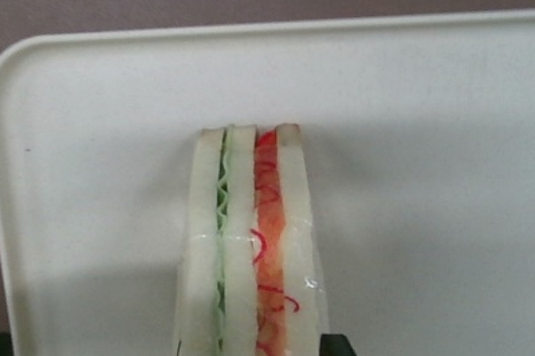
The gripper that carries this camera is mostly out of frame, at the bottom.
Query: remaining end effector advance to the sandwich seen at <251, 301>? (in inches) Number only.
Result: 0.8
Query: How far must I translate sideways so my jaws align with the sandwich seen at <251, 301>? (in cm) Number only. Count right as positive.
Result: 2.7
